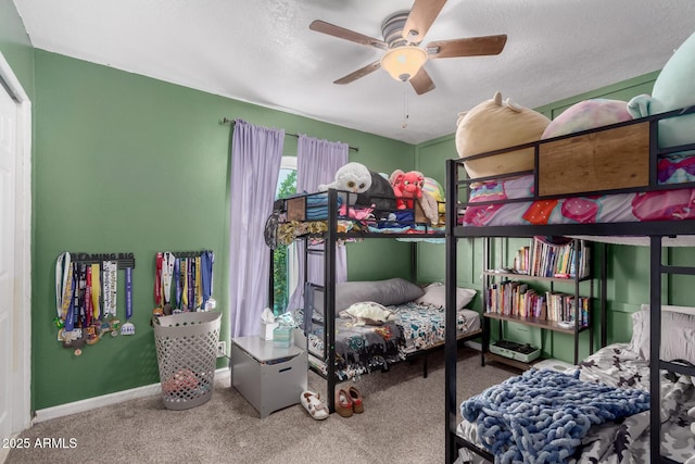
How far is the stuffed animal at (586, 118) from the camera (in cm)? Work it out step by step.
Endpoints: (541, 135), (631, 115)
Actual size ≈ 30.3 cm
Apparent size = √((631 − 541)² + (135 − 115)²) = 92 px
Focal length ≈ 340 px
Depth = focal length × actual size / apparent size = 340 × 30.3 / 92 = 112.0 cm
